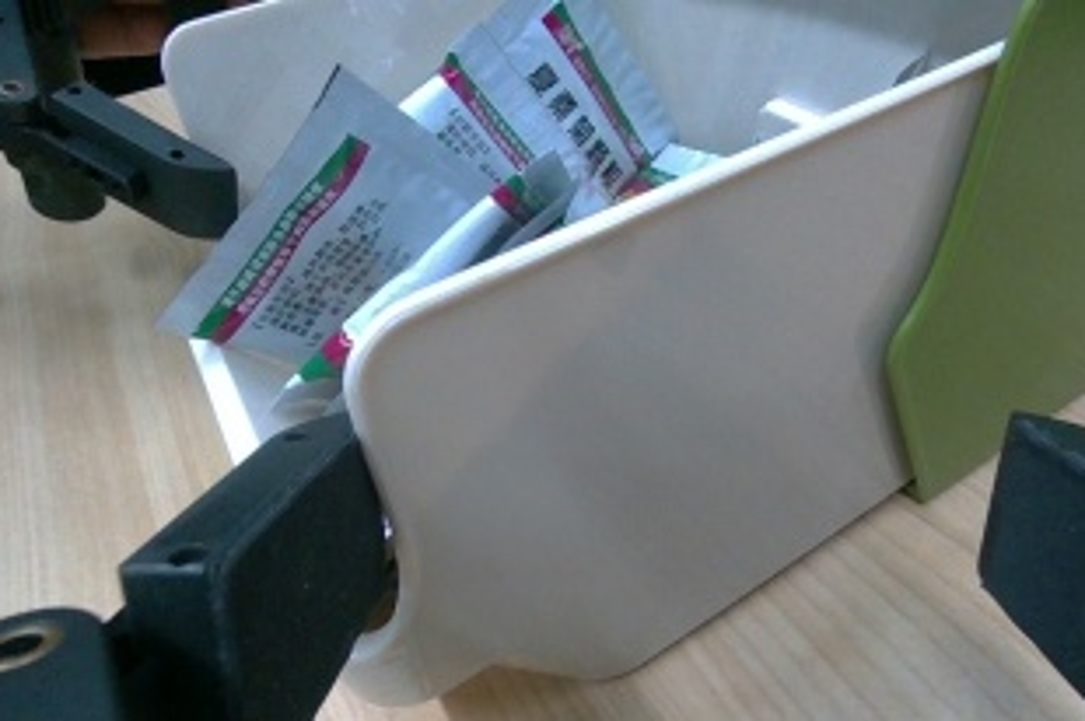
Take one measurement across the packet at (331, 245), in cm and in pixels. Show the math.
Real span ≈ 6.7 cm
Opposite edges: (256, 351), (417, 126)
Span in the image = √((417 − 256)² + (351 − 126)²) = 277 px
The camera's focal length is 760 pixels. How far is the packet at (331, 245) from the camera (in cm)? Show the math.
Depth = focal length × real span / span in the image = 760 × 6.7 / 277 = 18.4 cm
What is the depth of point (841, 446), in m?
0.160
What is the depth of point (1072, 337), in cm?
18.5
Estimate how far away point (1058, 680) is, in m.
0.160
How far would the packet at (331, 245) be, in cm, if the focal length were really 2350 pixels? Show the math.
Depth = focal length × real span / span in the image = 2350 × 6.7 / 277 = 56.8 cm
